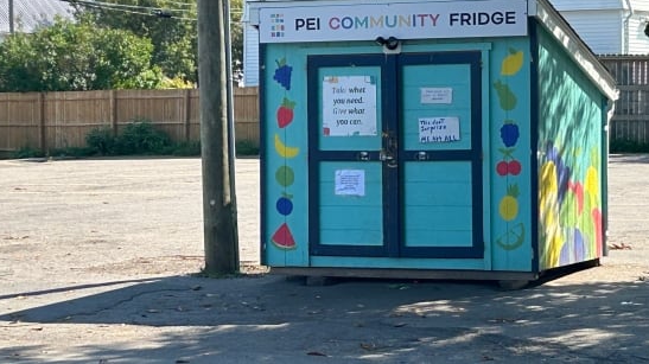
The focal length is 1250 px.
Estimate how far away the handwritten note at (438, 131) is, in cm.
1065.6
